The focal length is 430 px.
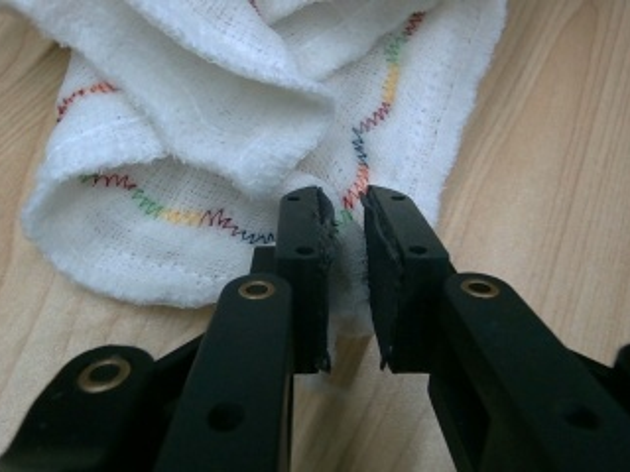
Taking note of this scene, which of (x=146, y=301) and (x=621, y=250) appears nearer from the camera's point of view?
(x=146, y=301)

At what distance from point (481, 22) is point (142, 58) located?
0.332ft

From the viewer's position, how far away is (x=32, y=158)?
119 mm

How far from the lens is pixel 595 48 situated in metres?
0.147

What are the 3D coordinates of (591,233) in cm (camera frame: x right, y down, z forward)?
(7.8, -0.1, 12.0)

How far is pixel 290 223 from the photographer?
8.4 centimetres

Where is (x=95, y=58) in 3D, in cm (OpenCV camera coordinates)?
(-5.2, -4.2, 10.0)

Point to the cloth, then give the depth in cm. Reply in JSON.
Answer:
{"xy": [221, 118], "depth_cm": 9.8}

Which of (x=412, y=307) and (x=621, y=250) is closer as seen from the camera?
(x=412, y=307)

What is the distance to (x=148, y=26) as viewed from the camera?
3.76 inches

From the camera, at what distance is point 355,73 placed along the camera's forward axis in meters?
0.122

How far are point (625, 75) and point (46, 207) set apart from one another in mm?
177

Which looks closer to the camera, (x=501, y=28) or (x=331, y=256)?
(x=331, y=256)

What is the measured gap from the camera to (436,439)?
0.320 ft

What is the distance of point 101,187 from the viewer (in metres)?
0.099

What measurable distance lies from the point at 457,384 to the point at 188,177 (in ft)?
0.237

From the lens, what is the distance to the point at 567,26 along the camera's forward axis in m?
0.150

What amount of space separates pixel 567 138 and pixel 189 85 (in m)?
0.112
